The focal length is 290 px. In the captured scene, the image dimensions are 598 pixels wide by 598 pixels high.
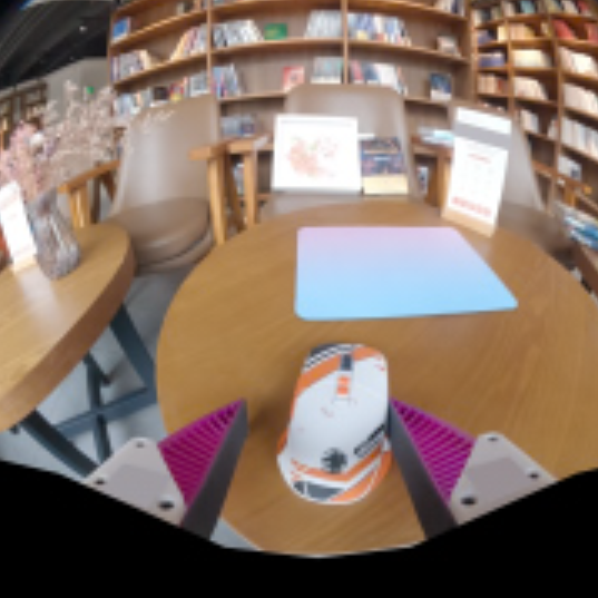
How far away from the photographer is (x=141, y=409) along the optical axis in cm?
74.9

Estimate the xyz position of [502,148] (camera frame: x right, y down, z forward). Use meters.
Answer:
(0.324, -0.242, 0.336)

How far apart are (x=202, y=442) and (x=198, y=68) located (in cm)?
232.7

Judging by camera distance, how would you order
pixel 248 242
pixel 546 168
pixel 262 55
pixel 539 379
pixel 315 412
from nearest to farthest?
pixel 315 412, pixel 539 379, pixel 248 242, pixel 546 168, pixel 262 55

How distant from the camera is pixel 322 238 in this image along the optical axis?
41.3cm

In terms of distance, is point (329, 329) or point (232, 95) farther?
point (232, 95)

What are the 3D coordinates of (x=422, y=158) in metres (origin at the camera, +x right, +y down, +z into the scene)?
(0.934, -1.078, 1.914)

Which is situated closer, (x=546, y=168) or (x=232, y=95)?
(x=546, y=168)

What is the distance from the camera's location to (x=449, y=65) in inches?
54.98

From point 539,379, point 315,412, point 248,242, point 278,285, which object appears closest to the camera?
point 315,412

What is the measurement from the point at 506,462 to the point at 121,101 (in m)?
2.445

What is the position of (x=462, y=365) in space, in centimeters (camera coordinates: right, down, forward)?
(14.3, 6.0, 22.4)

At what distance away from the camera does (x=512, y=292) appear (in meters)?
0.299

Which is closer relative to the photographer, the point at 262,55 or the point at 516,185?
the point at 516,185

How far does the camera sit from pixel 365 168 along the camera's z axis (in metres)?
0.882

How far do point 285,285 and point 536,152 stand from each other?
125.17 inches

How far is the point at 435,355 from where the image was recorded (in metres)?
0.236

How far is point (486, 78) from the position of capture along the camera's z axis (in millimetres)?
2099

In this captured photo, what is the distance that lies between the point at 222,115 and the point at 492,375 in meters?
2.218

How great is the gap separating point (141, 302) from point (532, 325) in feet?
4.540

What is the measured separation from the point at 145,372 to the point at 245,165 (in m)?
0.611

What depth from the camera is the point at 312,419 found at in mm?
139

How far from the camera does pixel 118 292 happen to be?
374 mm
